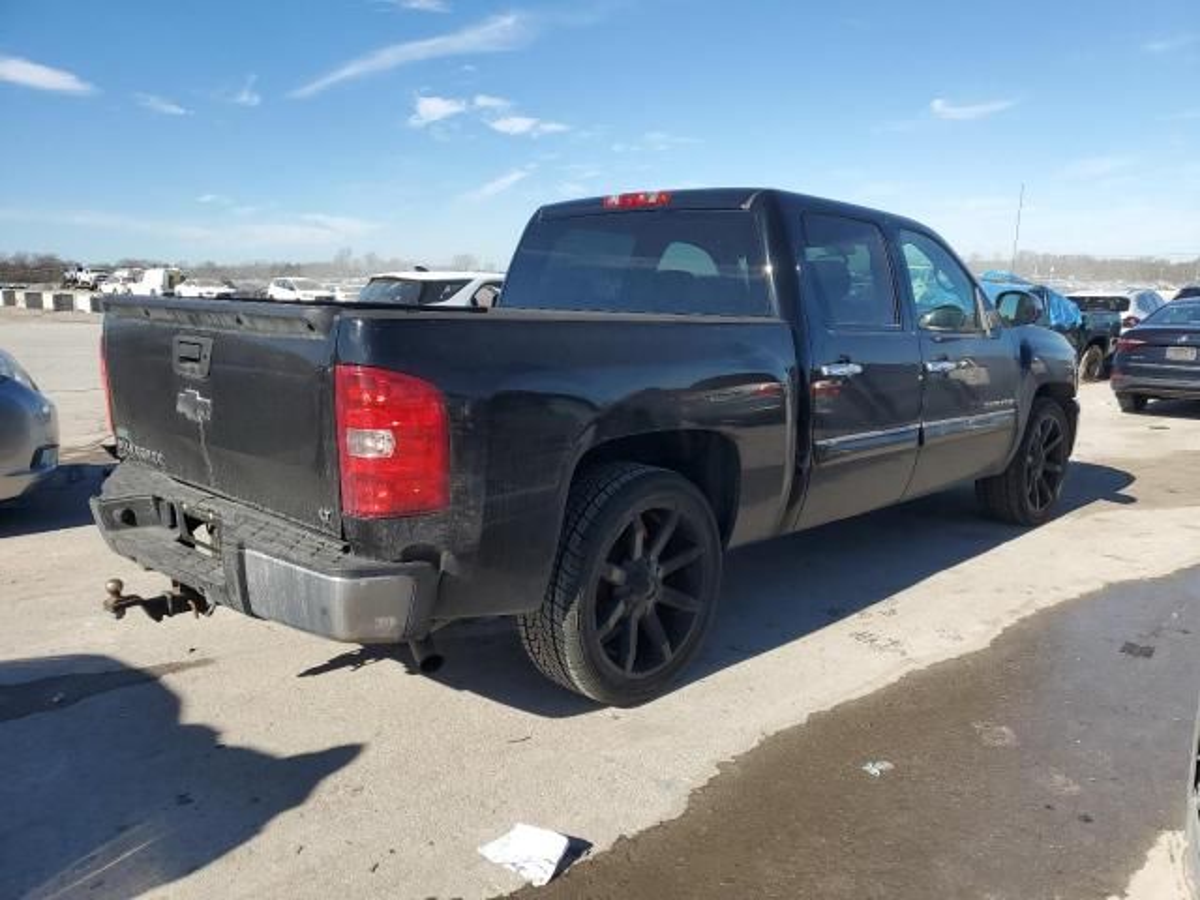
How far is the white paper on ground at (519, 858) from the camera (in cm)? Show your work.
Endpoints: (483, 845), (550, 881)
Actual size ≈ 21.1 cm
Size in pixels = √((550 − 483)² + (881 − 845)²) = 76 px
Focal length ≈ 940 px
Depth = focal length × actual size / size in pixels = 940 × 21.1 / 76 = 261.0 cm
